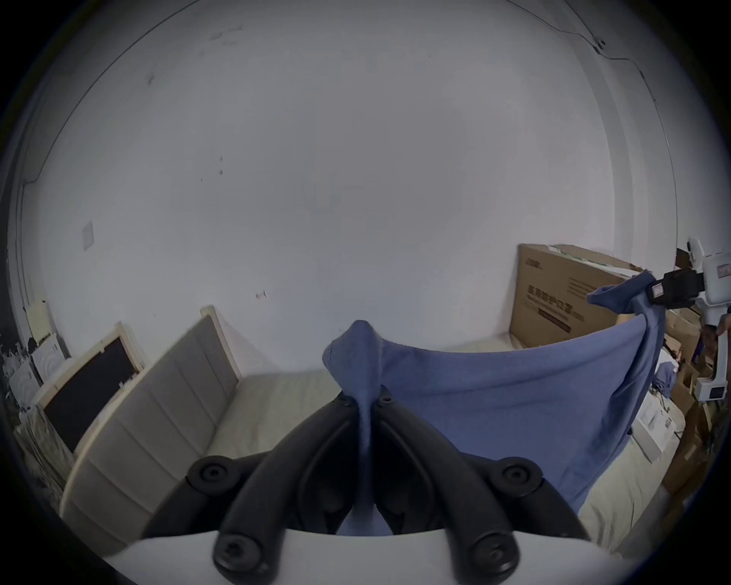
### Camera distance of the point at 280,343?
94.9 centimeters

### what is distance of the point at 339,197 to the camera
77.6 centimeters

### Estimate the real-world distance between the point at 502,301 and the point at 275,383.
121.4 centimeters

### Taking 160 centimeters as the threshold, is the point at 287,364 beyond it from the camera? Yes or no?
no

